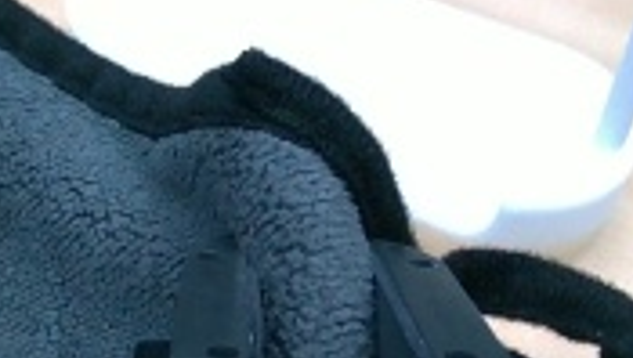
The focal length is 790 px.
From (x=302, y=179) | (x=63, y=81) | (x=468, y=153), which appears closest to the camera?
(x=302, y=179)

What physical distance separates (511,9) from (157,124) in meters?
0.21

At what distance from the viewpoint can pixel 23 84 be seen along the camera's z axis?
0.13m

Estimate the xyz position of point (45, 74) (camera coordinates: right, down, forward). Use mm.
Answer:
(-47, -18, 135)

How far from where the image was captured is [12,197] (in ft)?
0.40

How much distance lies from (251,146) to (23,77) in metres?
0.06

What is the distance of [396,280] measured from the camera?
0.09 meters

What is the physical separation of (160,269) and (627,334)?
0.202ft

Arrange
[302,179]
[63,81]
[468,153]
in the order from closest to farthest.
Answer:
[302,179]
[63,81]
[468,153]

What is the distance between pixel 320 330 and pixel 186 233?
2.8 centimetres

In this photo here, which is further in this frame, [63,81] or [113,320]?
[63,81]

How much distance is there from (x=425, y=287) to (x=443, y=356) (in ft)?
0.06

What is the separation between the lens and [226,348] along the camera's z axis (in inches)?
2.88

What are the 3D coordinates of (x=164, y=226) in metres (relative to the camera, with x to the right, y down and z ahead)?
(-0.021, 0.007, 0.108)

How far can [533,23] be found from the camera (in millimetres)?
296

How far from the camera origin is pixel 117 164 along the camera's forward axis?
0.390 ft

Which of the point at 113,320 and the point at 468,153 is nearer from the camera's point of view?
the point at 113,320

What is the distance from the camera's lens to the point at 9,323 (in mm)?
111

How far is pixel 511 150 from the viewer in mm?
219

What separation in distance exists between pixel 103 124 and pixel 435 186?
0.10m

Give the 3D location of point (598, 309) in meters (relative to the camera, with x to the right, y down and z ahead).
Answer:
(0.037, 0.017, 0.105)

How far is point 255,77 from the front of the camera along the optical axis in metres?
0.11
